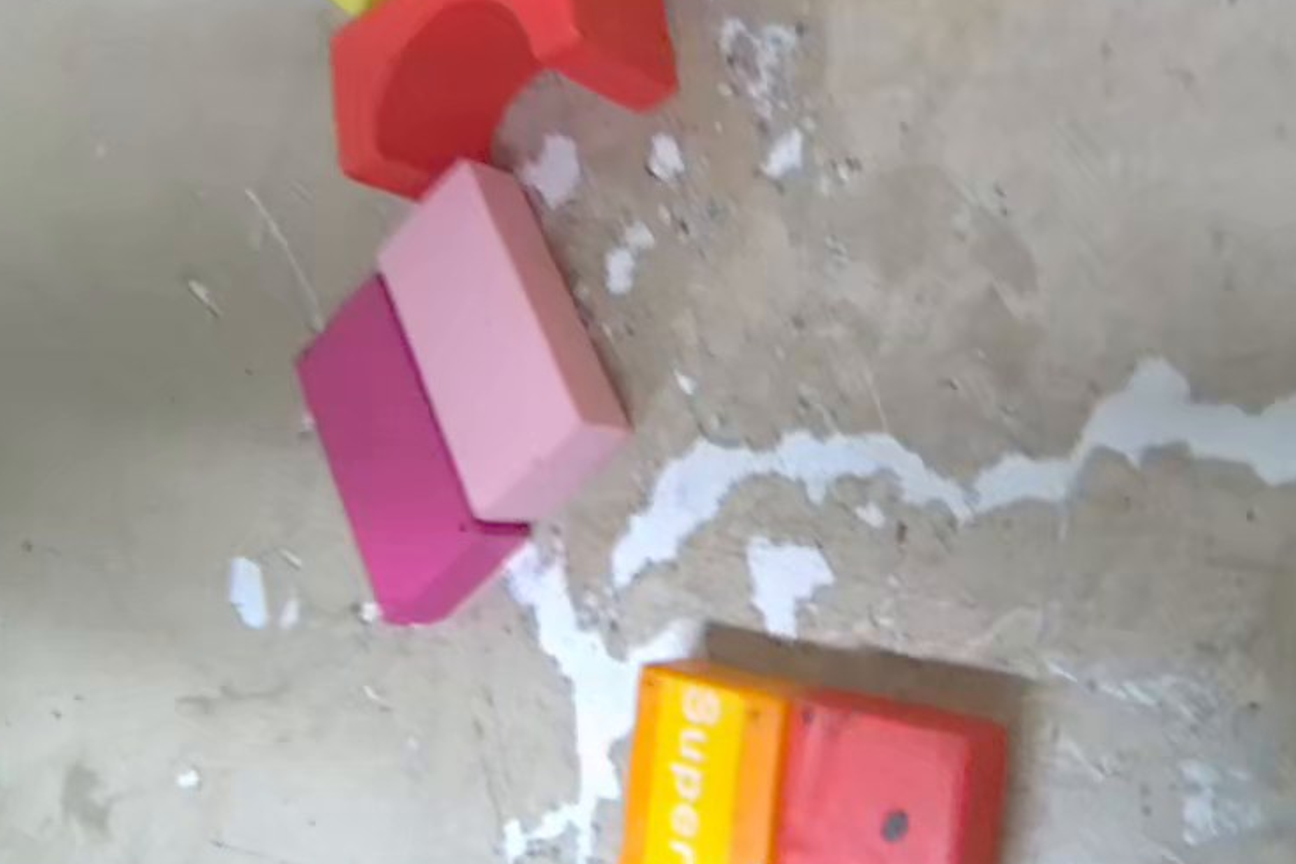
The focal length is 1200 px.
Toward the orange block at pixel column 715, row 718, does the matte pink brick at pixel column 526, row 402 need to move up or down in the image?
down
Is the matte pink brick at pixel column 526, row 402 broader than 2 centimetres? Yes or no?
Yes.
